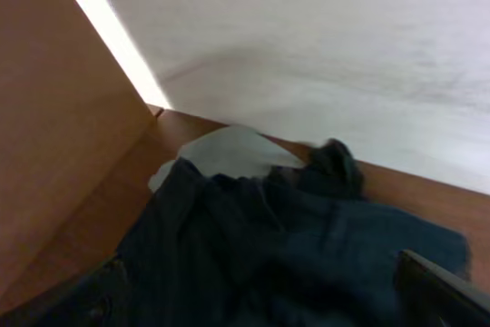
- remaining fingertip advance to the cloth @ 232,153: 30.7 cm
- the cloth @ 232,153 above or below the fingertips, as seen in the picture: above
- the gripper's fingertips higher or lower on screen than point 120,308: higher
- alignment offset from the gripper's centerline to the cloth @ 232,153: left 4.3 cm, down 9.6 cm
